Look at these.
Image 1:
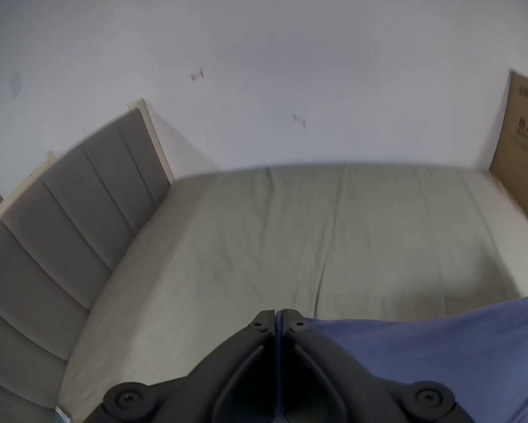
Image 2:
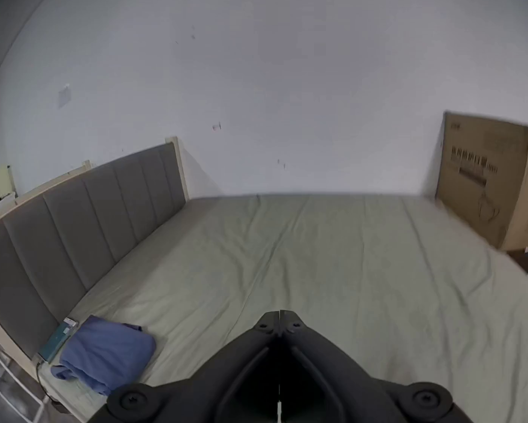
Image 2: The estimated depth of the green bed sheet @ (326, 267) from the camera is 57 cm.
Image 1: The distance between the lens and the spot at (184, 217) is 67 cm.
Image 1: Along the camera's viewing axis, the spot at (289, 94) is 66 cm out.
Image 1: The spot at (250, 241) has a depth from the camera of 53 cm.
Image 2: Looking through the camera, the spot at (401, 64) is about 77 cm away.
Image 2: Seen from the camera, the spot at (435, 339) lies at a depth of 29 cm.
